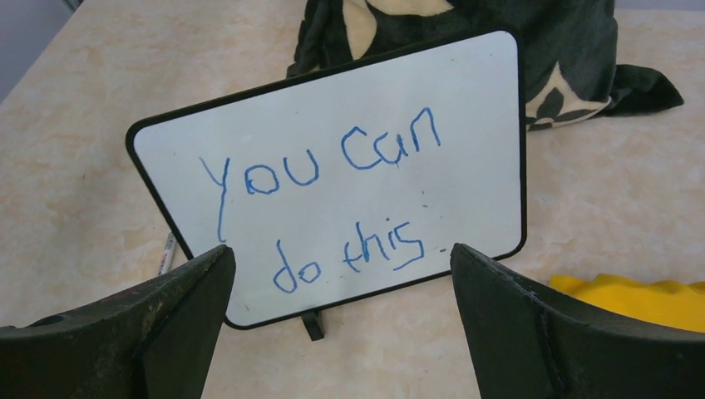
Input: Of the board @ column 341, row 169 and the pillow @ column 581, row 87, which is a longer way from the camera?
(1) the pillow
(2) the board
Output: (1) the pillow
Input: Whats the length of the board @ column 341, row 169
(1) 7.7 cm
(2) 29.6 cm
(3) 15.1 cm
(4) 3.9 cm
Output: (2) 29.6 cm
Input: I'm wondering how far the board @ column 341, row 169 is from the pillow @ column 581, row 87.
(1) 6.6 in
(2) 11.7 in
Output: (2) 11.7 in
